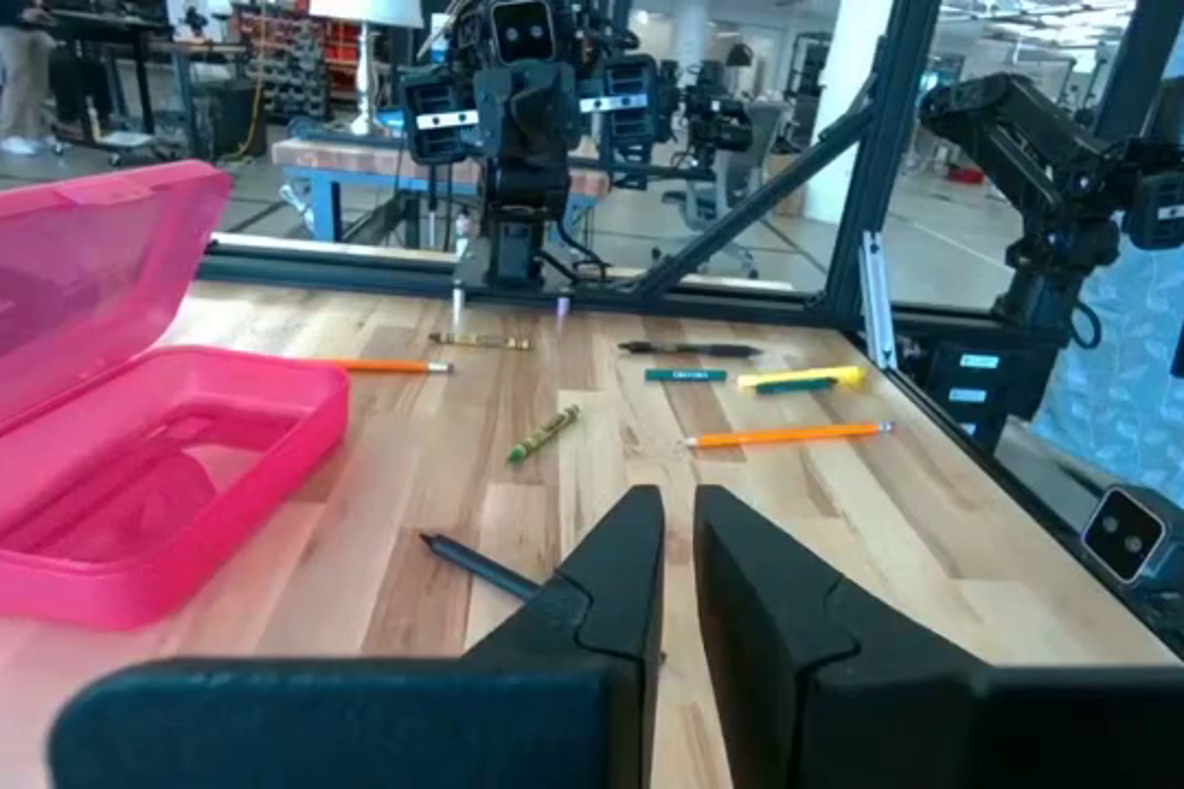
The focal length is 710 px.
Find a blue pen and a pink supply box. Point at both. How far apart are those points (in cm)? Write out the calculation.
Blue pen: pixel (652, 373), depth ≈ 61.9 cm
Pink supply box: pixel (112, 456), depth ≈ 40.9 cm
Offset in the image plane ≈ 32.7 cm
Depth offset = 61.9 - 40.9 = 21.0 cm
Total distance = sqrt(offset in the image plane^2 + depth offset^2) = sqrt(32.7^2 + 21.0^2) = 38.9 cm
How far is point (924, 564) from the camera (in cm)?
41.2
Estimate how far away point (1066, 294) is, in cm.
81.6
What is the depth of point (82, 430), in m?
0.403
